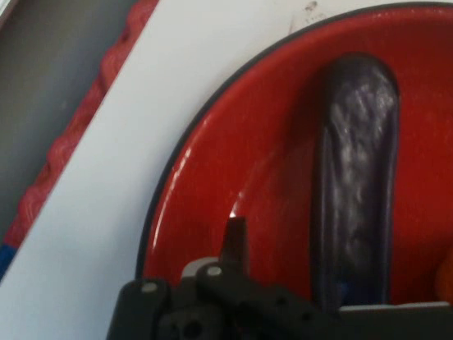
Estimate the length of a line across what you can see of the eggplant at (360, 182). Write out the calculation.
True span ≈ 3.2 cm
Endpoints: (314, 179), (391, 184)
Span in the image = sqrt((391 - 314)^2 + (184 - 179)^2) = 77 px
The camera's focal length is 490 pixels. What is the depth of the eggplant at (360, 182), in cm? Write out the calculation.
Distance from the camera = focal length * true span / span in the image = 490 * 3.2 / 77 = 20.4 cm
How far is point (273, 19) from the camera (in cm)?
25.8
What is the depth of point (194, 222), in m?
0.225
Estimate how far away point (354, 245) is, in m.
0.202
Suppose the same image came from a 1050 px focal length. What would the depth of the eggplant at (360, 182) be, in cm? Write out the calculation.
Distance from the camera = focal length * true span / span in the image = 1050 * 3.2 / 77 = 43.6 cm
